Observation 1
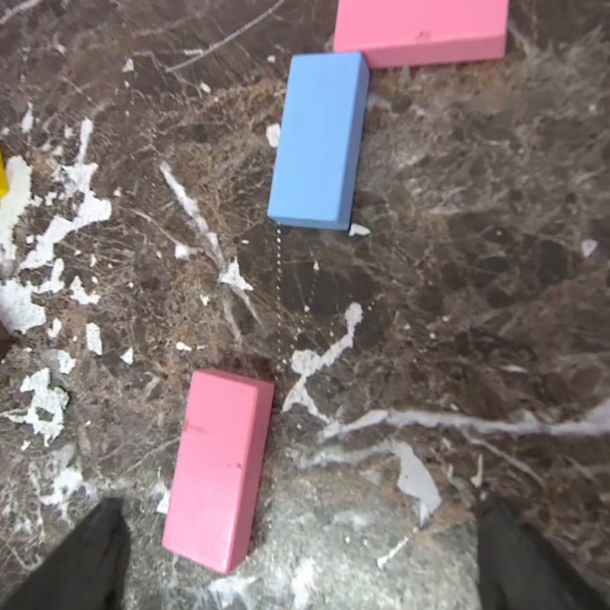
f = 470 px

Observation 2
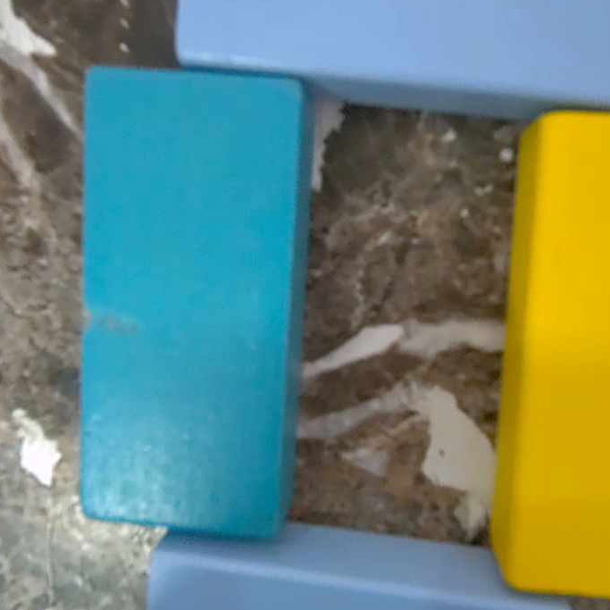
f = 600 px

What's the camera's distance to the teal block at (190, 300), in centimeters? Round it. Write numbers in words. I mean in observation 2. Eight centimetres.
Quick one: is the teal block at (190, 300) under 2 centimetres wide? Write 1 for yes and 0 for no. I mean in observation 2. 0
